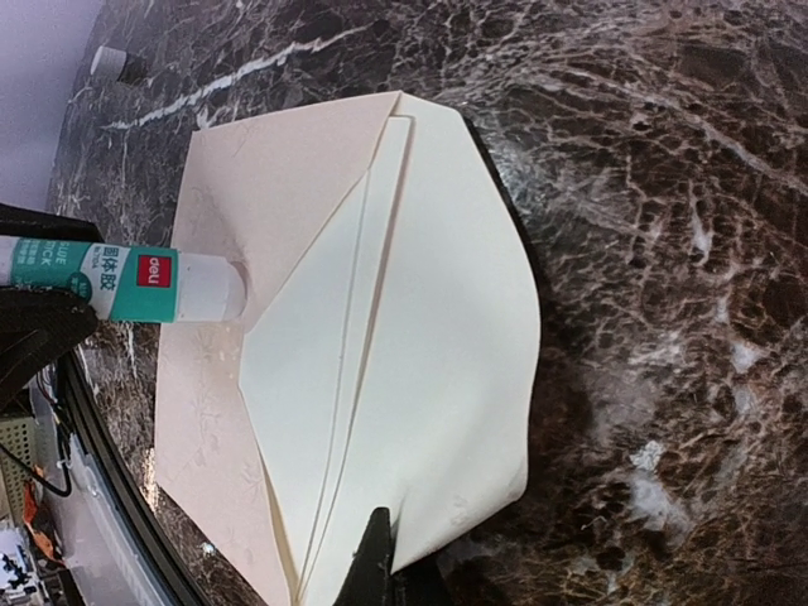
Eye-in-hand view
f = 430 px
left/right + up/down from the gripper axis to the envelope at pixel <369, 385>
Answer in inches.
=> Left 0.2 in, up 1.1 in.
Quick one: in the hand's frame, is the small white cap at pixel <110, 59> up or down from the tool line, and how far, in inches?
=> Up 5.8 in.
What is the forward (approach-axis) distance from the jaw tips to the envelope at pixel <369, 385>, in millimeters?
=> Approx. 20 mm.
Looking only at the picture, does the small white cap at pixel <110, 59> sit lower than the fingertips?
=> No.
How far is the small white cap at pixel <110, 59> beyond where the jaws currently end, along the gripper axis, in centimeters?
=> Approx. 22.9 cm.
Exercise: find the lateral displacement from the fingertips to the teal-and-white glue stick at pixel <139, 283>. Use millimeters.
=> Left 71 mm.
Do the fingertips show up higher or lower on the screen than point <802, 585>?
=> Higher.
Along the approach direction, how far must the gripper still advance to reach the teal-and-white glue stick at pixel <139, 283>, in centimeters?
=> Approx. 3.7 cm.
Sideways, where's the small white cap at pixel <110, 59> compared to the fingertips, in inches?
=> Left 8.2 in.
